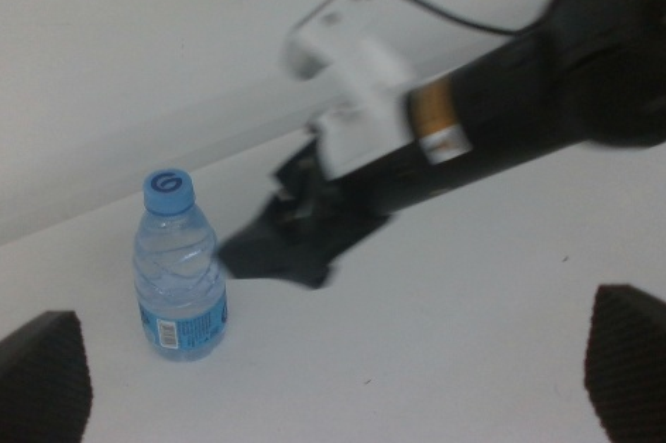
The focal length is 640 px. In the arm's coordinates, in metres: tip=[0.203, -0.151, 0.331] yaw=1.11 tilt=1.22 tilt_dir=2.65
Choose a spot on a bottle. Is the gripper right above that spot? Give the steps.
Bottle: pixel (181, 285)
Spot straight below the gripper: below the image
Offset right in the image ≈ -0.076 m
Offset up in the image ≈ 0.222 m
Image right, in the arm's axes = (cos(yaw), sin(yaw)) = (cos(1.11), sin(1.11)) = (0.445, 0.896)
Image up, in the arm's axes = (-sin(yaw), cos(yaw)) = (-0.896, 0.445)
Move = offset right * image right + offset up * image up = -0.076 * (0.445, 0.896) + 0.222 * (-0.896, 0.445) = (-0.233, 0.031) m
Goal = tip + move = (0.203, -0.151) + (-0.233, 0.031) = (-0.030, -0.120) m
Length of the move = sqrt((-0.233)^2 + 0.031^2) = 0.235 m
Lined up (within 0.02 m)? 0.235 >= 0.02, so no
